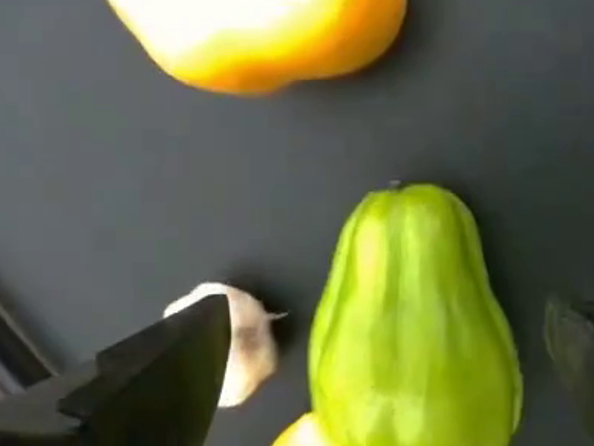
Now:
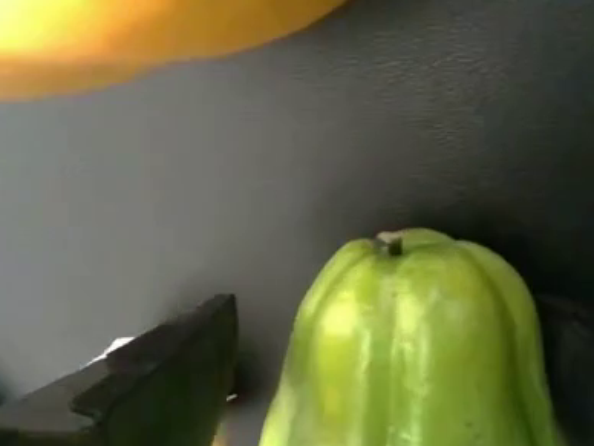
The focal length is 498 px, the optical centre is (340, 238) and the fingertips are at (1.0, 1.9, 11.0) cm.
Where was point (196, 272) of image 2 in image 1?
[250, 243]
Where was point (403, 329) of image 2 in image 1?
[405, 233]
